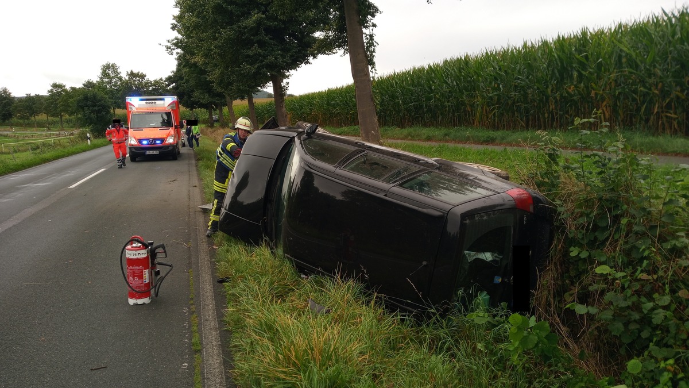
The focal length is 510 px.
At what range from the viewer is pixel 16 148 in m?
33.8

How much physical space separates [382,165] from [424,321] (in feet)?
4.98

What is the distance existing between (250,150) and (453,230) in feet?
11.5

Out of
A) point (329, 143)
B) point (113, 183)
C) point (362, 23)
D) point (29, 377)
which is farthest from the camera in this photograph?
point (113, 183)

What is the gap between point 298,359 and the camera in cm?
333

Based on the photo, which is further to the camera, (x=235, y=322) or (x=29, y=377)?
(x=235, y=322)

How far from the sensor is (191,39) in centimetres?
2502

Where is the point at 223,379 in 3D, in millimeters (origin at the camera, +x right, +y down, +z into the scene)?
(-885, 1358, 3713)

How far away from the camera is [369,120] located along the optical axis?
37.7ft

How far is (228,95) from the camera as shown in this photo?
2577 centimetres

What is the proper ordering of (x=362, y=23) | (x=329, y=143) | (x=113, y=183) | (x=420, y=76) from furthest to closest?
(x=420, y=76) > (x=113, y=183) > (x=362, y=23) > (x=329, y=143)

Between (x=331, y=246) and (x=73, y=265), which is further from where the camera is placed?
(x=73, y=265)

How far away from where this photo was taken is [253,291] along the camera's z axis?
490cm

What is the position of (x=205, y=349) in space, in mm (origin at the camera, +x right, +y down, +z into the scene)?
(-1152, 1283, 4195)

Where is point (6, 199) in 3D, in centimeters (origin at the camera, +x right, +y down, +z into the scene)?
(-800, 14, 1200)

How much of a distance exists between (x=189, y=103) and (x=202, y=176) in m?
42.4

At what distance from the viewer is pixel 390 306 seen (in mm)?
4086

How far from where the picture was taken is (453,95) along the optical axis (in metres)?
19.1

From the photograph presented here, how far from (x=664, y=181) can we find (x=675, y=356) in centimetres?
129

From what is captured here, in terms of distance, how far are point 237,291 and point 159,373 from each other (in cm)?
131

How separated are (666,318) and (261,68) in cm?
1778

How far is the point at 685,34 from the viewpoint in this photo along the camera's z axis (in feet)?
37.5

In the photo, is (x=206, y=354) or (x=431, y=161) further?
(x=431, y=161)
